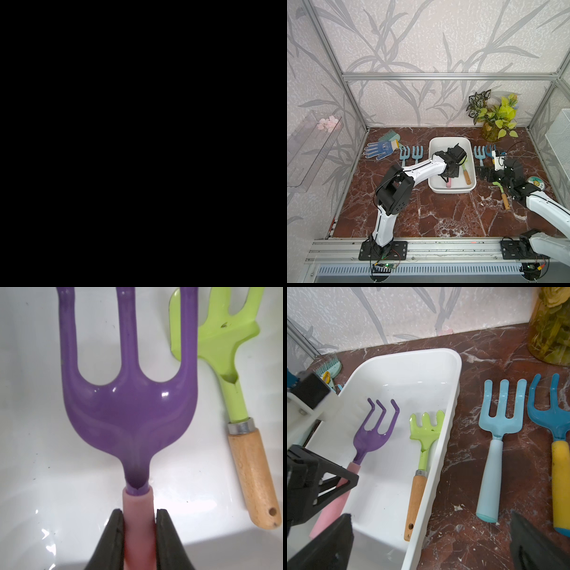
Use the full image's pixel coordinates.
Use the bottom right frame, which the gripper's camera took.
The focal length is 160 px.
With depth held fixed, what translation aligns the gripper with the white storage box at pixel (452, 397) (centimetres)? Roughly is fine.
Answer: 3 centimeters right, 2 centimeters up
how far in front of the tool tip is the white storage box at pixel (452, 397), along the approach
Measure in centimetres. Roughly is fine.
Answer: Roughly 16 centimeters
